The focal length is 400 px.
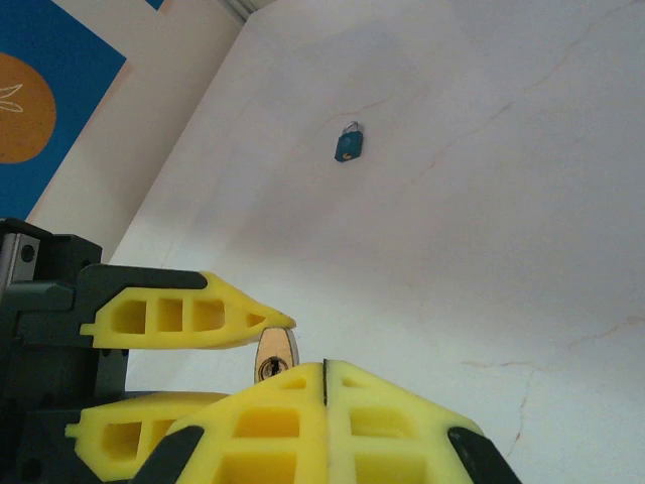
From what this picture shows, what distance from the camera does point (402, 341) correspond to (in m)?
0.25

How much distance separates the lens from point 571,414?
18.0 centimetres

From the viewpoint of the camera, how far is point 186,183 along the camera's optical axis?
600mm

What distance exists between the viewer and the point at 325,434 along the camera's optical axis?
0.06 m

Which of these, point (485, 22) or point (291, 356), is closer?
point (291, 356)

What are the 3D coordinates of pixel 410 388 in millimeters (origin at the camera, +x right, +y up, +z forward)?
(54, -87, 234)

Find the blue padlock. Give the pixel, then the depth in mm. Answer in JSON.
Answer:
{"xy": [349, 142], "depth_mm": 364}

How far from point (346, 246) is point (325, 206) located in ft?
0.19

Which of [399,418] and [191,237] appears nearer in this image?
[399,418]

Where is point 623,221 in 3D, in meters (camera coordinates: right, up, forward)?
(0.156, 0.011, 0.201)

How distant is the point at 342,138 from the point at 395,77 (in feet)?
0.27

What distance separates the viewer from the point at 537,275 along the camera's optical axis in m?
0.22

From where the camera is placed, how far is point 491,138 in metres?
0.28

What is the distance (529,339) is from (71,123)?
725mm

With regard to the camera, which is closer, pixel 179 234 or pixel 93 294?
pixel 93 294

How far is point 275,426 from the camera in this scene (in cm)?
7.3

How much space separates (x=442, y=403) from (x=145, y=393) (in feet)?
0.51

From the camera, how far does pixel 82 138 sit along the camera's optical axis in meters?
0.66
